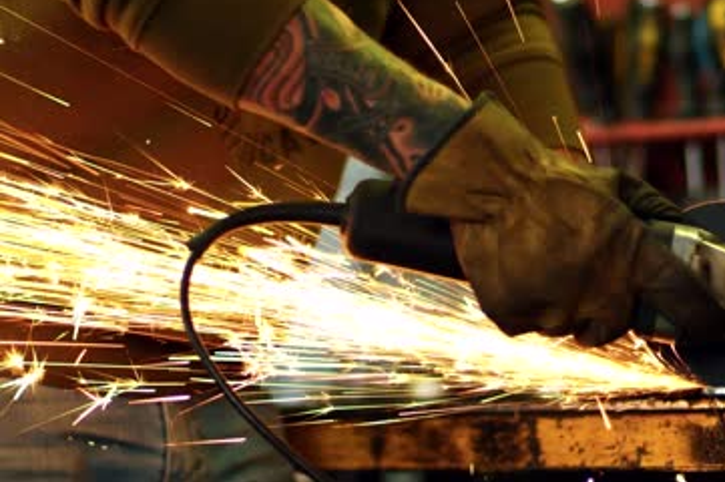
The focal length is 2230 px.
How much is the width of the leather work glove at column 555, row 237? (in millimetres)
122 millimetres
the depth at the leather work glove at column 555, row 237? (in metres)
1.437 metres
